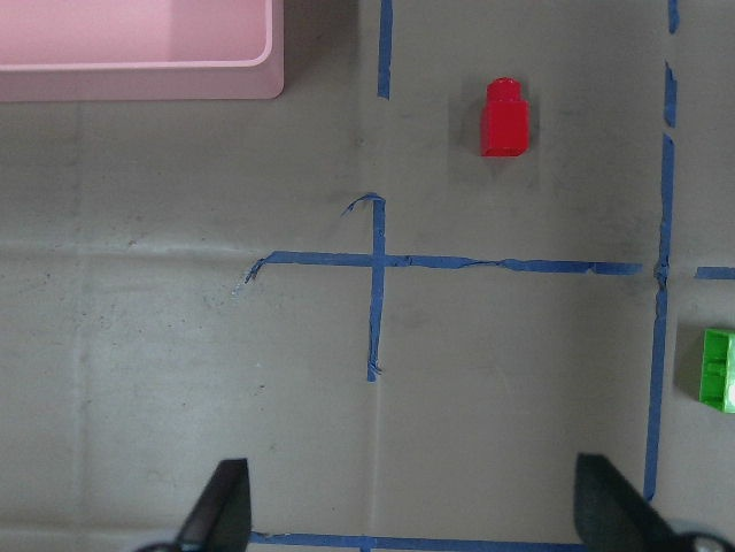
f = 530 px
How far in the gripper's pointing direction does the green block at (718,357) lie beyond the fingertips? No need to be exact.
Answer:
11 inches.
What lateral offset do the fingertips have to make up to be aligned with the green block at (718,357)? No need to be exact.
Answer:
Right: 11 inches.
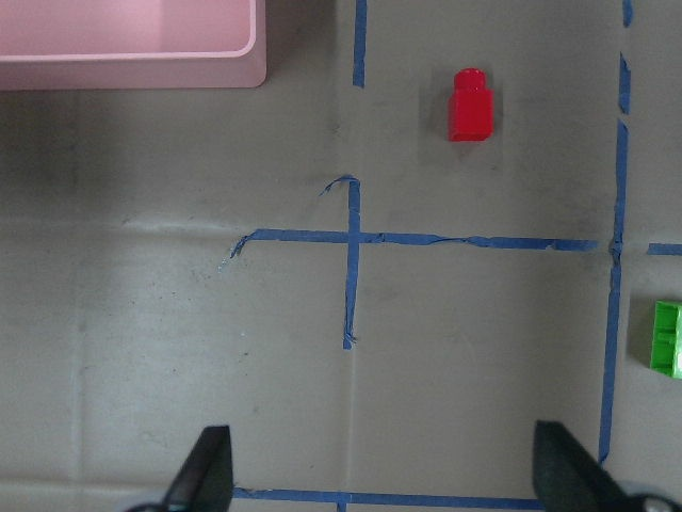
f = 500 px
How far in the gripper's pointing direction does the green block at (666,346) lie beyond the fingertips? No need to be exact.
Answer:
11 inches.
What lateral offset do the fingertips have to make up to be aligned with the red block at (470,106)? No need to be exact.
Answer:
Right: 4 inches.
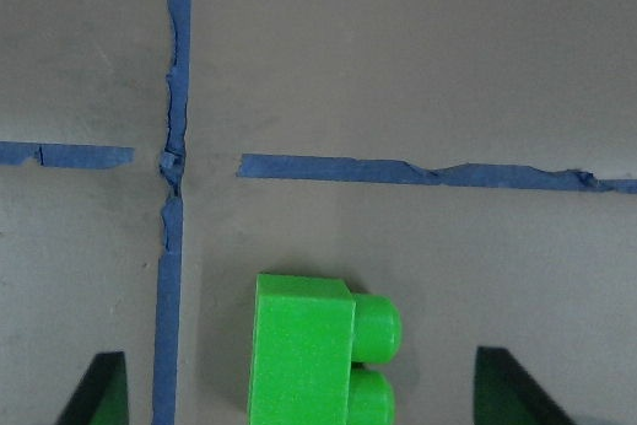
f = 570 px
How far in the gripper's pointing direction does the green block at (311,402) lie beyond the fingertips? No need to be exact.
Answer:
2 inches.
